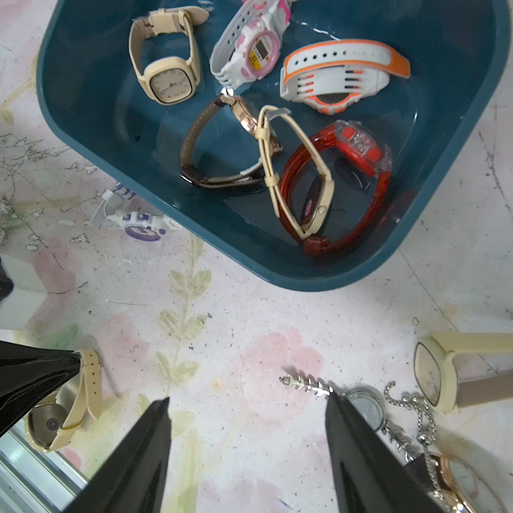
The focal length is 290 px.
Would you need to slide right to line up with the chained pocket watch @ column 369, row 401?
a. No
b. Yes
b
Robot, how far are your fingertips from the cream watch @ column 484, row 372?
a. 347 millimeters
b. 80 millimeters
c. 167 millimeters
c
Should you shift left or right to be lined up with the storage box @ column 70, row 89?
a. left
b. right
a
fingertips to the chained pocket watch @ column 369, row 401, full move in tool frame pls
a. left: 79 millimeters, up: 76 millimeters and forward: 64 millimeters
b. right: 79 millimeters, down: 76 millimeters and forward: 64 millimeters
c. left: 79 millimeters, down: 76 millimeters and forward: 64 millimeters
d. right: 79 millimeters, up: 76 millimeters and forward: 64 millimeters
b
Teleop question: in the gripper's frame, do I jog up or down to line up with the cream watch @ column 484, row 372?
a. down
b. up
a
